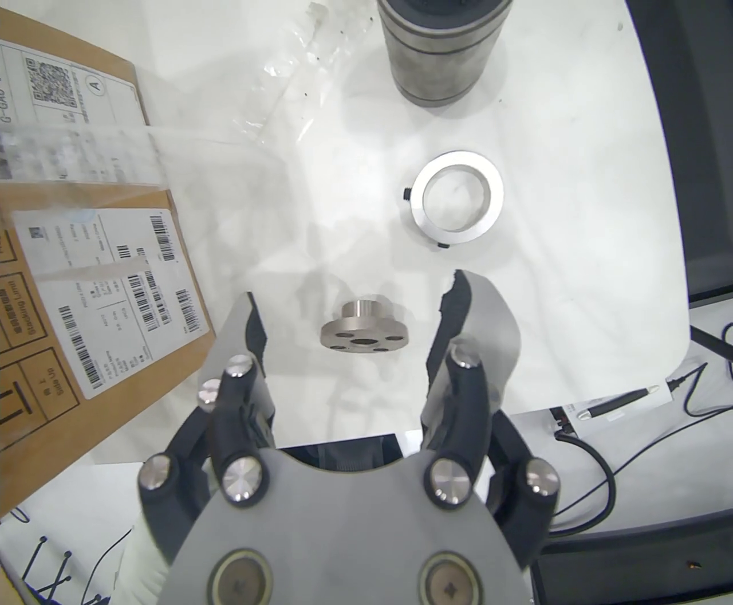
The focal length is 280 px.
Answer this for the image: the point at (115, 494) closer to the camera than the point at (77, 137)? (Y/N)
N

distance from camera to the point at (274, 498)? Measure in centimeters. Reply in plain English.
The distance from the camera to the point at (274, 498) is 5 cm.

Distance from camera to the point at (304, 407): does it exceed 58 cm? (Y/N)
N

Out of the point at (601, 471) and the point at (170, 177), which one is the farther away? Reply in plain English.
Given the point at (601, 471) and the point at (170, 177), the farther one from the lens is the point at (601, 471).

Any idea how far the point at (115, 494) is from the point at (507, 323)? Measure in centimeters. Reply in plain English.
The vector from the point at (115, 494) to the point at (507, 323) has a length of 224 cm.

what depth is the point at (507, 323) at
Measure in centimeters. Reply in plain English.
The distance between the lens and the point at (507, 323) is 9 cm.

